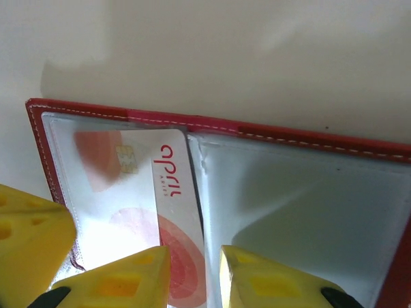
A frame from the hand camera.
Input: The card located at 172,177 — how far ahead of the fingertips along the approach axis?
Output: That'd be 0.014 meters.
